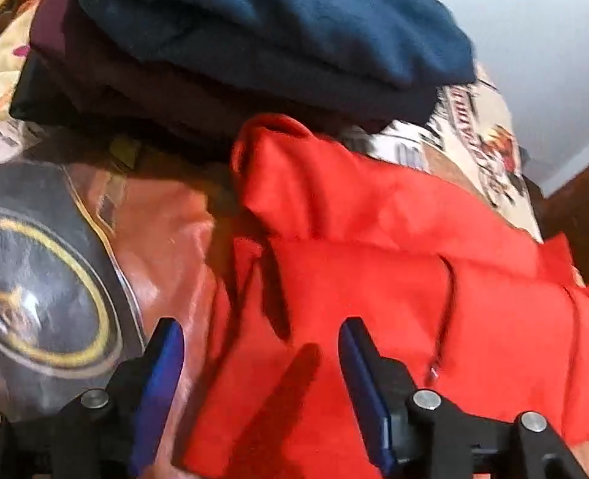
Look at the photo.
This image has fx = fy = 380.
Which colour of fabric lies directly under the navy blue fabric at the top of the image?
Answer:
A dark maroon fabric lies directly under the navy blue fabric.
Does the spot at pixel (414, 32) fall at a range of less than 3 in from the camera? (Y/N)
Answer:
N
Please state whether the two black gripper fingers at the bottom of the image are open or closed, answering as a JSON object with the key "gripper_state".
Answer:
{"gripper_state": "open"}
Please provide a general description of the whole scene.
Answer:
Several pieces of fabric, apparently clothing, are laid out on a patterned surface. A bright red piece occupies much of the view, with darker fabrics towards the top and a dark item bearing a yellow circular design at the left. Parts of a black gripper are visible along the lower edge.
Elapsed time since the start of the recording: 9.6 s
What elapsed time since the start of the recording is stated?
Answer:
9.6 seconds
